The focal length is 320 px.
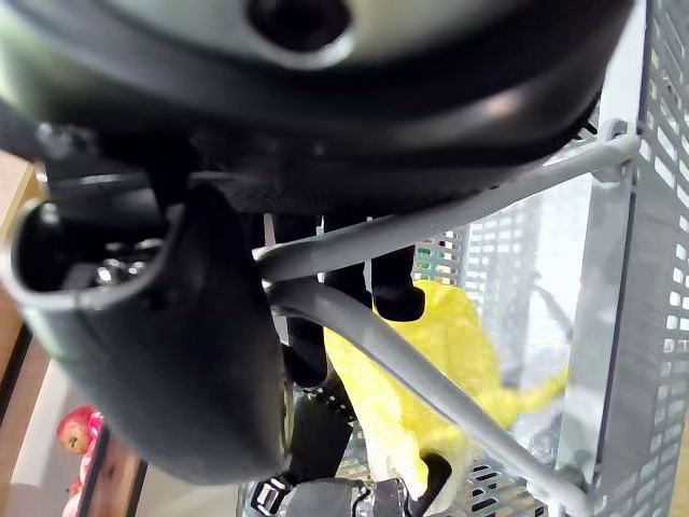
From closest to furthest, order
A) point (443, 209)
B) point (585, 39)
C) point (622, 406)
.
point (585, 39) < point (443, 209) < point (622, 406)

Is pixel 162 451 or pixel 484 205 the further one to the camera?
pixel 484 205

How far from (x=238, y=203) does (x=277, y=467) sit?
65mm

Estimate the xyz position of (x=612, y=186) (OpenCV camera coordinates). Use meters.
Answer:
(0.107, -0.031, 0.132)

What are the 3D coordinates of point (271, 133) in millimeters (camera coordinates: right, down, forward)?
(-11, -19, 46)

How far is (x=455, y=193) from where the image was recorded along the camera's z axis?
0.211ft

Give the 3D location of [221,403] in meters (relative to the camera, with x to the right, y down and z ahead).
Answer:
(-0.025, 0.027, 0.063)

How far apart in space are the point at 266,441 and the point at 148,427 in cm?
2.6

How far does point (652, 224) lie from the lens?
0.143m

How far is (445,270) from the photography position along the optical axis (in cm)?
38.5

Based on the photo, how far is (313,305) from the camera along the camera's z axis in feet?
0.266

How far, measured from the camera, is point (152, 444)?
61 mm

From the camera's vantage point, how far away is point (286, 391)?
0.305 feet

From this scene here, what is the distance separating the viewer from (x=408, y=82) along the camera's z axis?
0.043 m

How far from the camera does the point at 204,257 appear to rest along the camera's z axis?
52 mm

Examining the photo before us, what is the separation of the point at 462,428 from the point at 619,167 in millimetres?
119

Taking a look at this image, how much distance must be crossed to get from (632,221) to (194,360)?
0.163m

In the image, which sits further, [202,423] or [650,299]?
[650,299]

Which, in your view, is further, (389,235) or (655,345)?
(655,345)

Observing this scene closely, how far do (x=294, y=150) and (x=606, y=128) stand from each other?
0.145 m

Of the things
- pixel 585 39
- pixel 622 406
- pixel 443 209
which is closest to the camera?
pixel 585 39

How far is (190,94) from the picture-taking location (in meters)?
0.041

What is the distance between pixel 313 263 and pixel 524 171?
0.049 meters
